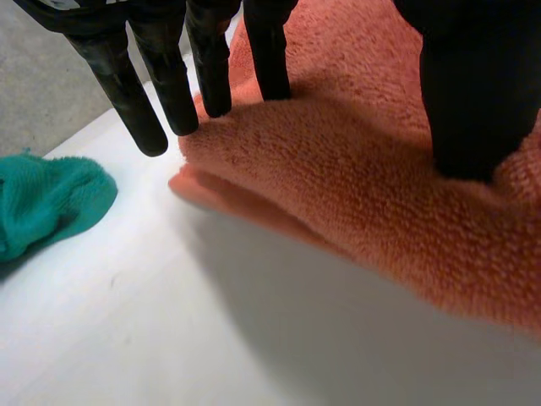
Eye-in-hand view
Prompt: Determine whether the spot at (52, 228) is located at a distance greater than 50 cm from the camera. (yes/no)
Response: No

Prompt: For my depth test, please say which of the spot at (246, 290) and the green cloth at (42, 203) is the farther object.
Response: Probably the green cloth at (42, 203).

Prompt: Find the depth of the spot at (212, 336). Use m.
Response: Around 0.149 m.

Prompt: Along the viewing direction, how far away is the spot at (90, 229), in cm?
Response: It's about 25.4 cm away.

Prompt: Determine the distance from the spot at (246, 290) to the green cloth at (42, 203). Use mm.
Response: I get 199 mm.

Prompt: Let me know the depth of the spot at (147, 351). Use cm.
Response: That's 15.3 cm.

